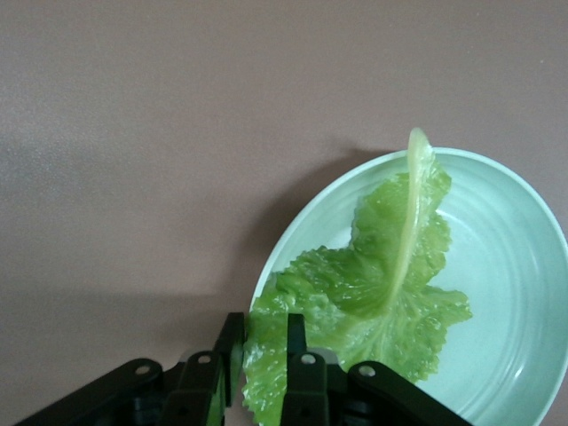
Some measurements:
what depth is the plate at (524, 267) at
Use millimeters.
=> 208 millimeters
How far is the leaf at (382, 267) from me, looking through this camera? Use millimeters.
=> 176 millimeters
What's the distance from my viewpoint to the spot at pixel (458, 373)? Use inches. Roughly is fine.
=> 8 inches
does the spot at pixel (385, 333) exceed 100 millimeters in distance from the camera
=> yes
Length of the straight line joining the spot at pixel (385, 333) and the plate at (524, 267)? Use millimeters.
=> 103 millimeters
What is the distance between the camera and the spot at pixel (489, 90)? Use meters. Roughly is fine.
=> 0.21 meters
